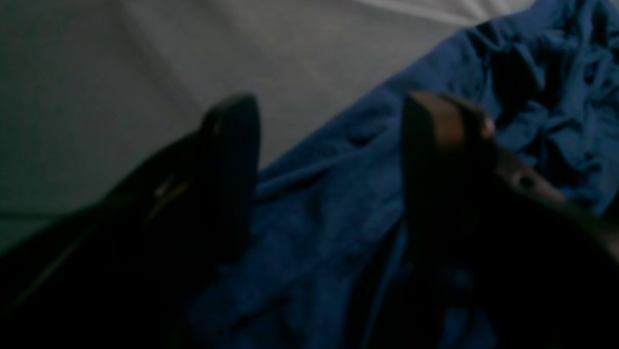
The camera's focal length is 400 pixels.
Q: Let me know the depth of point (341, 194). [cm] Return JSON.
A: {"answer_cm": 24.4}
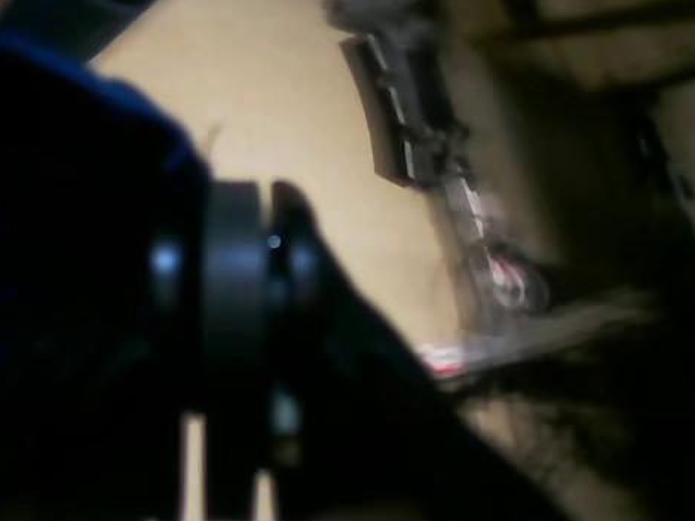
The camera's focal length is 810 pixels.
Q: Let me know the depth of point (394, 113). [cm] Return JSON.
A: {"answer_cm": 196.8}
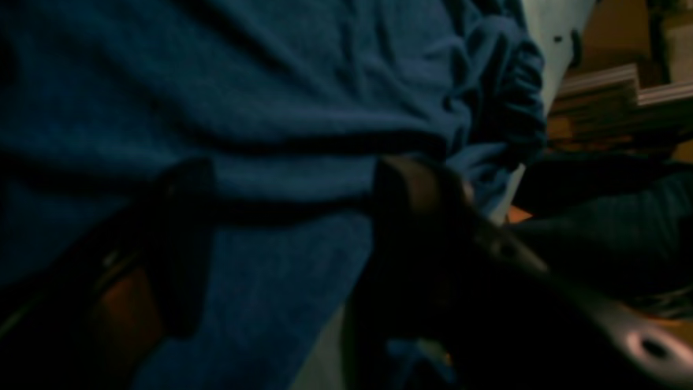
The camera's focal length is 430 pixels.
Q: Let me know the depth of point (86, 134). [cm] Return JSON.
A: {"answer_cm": 11.9}
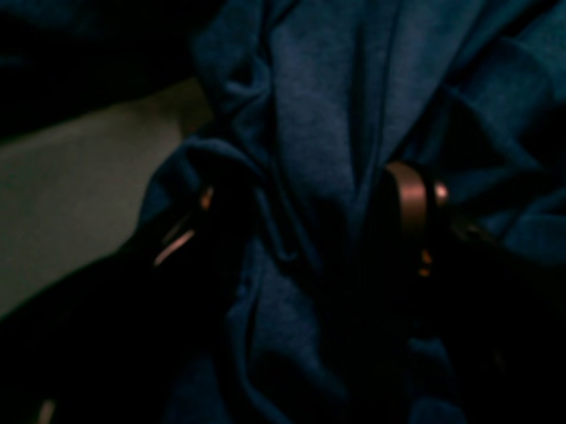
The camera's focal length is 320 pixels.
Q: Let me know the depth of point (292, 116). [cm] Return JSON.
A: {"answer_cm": 9.2}
